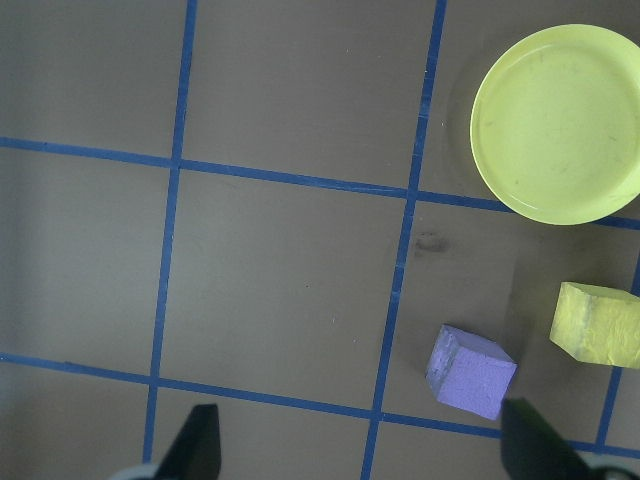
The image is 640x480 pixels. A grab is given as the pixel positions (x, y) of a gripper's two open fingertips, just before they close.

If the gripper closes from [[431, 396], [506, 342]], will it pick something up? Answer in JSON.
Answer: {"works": true}

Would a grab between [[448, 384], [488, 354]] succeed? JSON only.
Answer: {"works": false, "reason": "too_narrow"}

